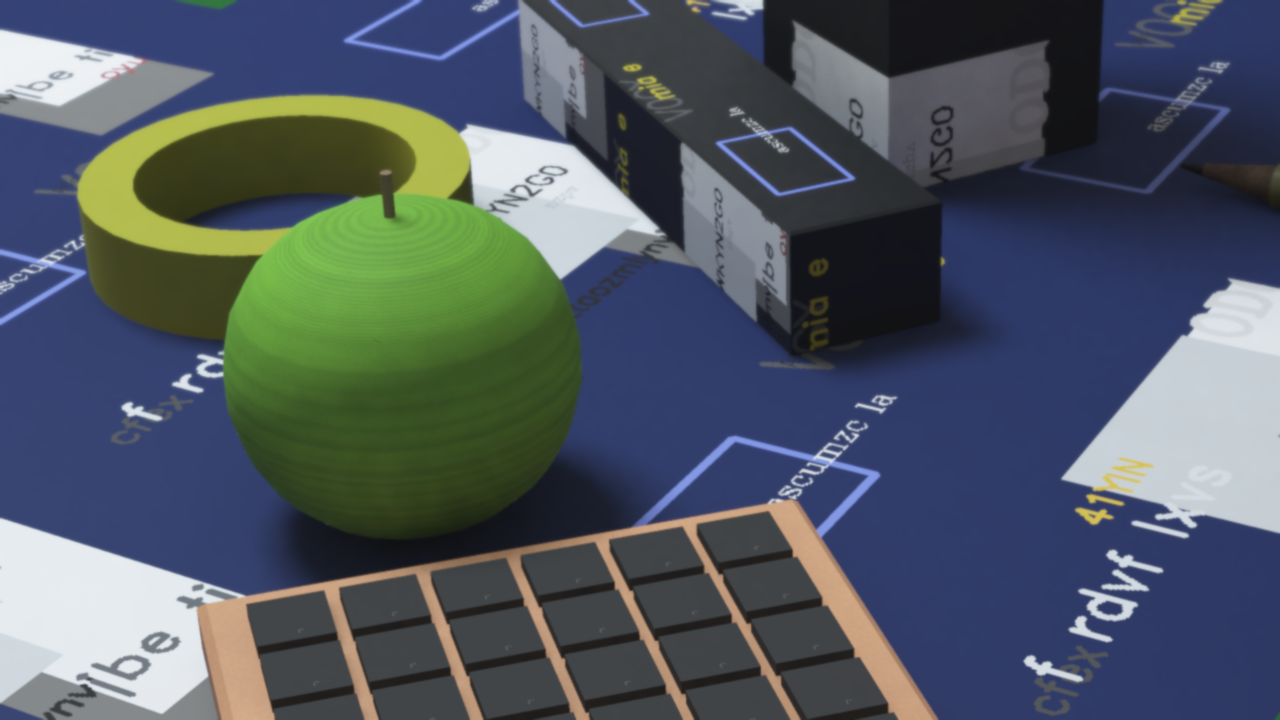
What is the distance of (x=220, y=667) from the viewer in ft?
1.70

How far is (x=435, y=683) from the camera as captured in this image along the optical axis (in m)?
0.50

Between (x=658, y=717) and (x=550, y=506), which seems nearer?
(x=658, y=717)

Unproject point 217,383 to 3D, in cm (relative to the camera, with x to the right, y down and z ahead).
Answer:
(-10.5, 0.6, 65.0)

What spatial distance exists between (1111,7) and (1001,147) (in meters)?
0.14

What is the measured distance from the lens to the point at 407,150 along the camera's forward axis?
0.72 meters

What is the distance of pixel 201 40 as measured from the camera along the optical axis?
2.824ft

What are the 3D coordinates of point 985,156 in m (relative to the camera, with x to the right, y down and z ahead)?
(0.098, -0.058, 0.741)

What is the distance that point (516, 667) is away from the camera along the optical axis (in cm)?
50.7

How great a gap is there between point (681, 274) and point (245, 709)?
0.748 ft

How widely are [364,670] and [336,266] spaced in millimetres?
89

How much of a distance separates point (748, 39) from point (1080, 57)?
0.445 feet

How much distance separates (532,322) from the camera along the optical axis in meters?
0.55

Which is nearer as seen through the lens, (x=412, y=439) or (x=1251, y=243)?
(x=412, y=439)

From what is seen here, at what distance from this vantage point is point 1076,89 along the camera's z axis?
747 mm

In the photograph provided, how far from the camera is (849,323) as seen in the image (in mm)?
653

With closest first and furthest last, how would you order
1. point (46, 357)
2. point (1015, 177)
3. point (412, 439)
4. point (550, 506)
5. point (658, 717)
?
1. point (658, 717)
2. point (412, 439)
3. point (550, 506)
4. point (46, 357)
5. point (1015, 177)
